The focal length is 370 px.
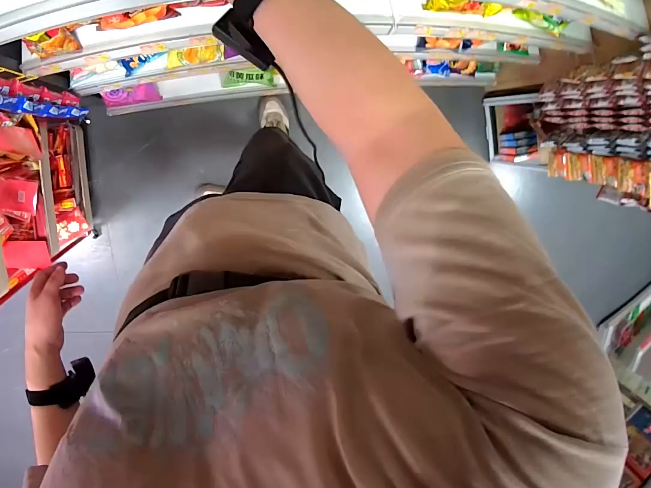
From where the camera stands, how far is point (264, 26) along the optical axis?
0.836 feet

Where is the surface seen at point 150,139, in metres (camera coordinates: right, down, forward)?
(-0.628, -0.375, 1.189)

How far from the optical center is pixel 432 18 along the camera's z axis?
64.5cm

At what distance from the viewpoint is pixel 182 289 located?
0.329m

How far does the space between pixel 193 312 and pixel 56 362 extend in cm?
27.1

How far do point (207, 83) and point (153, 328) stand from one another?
3.314 feet

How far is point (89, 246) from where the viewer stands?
4.043 ft

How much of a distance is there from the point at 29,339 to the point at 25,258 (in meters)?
0.559

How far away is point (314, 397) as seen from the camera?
19.3 cm

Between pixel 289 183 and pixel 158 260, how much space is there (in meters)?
0.246

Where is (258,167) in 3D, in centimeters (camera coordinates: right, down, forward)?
(-11.3, -12.9, 61.1)

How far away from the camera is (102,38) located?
50.9 cm

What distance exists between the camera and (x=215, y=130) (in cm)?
127.3

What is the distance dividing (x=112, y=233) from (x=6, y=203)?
0.575 meters

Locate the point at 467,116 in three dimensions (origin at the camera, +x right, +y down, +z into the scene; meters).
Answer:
(0.727, -0.576, 1.645)

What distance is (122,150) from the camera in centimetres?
117.5

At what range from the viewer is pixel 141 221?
1282 millimetres
